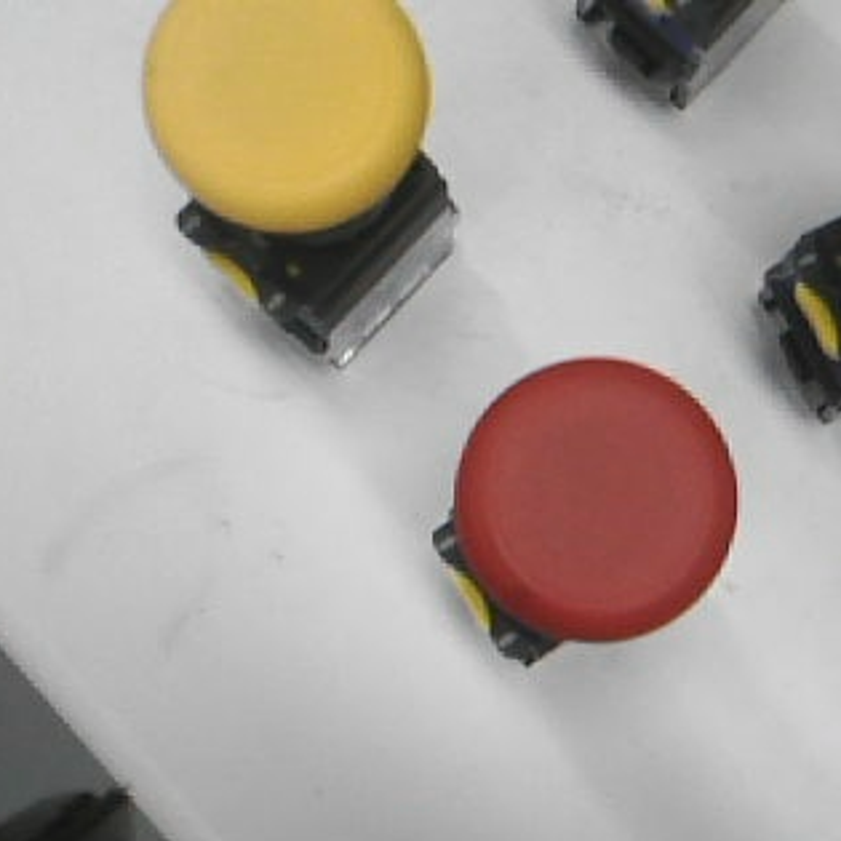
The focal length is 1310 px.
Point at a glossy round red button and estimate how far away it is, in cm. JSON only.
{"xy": [596, 479], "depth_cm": 17.5}
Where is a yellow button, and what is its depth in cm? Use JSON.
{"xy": [287, 105], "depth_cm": 17.5}
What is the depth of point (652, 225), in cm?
25.6
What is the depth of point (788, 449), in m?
0.254
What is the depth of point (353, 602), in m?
0.245
